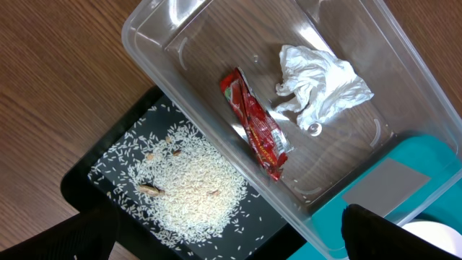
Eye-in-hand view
Prompt: lateral delta fingertips to the white tissue
No need to be exact. Tell me briefly.
Response: Something like 10 centimetres to the right.

Prompt: lateral delta fingertips to the red wrapper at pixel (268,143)
No need to be exact. Tell me briefly.
Response: Something like 5 centimetres to the right.

Prompt: lateral delta fingertips to the black tray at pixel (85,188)
No need to be exact. Tell me briefly.
Response: Something like 19 centimetres to the left.

Prompt: What forward advance puts the fingertips level with the white tissue? No need to be exact. Tell me briefly.
Response: About 17 centimetres along the axis.

